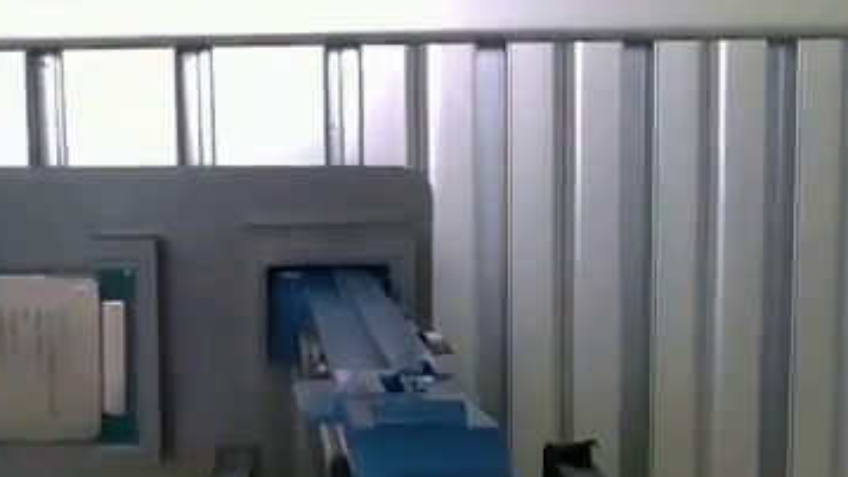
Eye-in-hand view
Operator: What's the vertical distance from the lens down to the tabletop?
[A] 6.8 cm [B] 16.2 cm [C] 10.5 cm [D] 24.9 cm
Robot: [D] 24.9 cm
